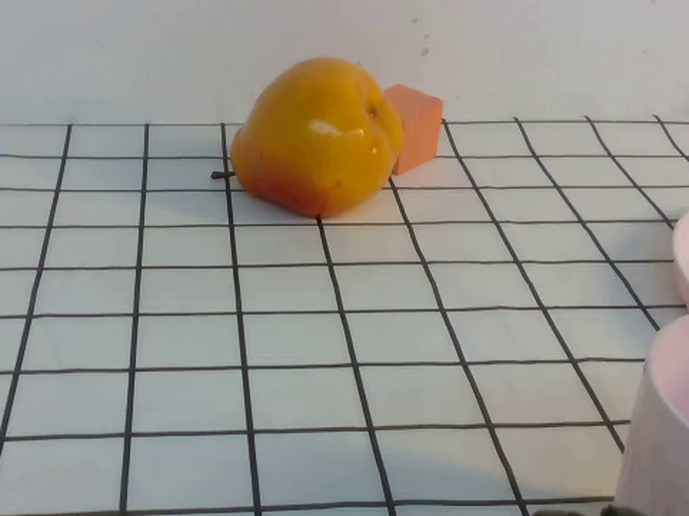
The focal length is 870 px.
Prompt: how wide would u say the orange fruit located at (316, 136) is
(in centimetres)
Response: 8 cm.

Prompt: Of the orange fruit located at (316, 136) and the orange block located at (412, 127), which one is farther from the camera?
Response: The orange block.

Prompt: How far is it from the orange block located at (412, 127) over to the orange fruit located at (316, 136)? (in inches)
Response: 4 in.

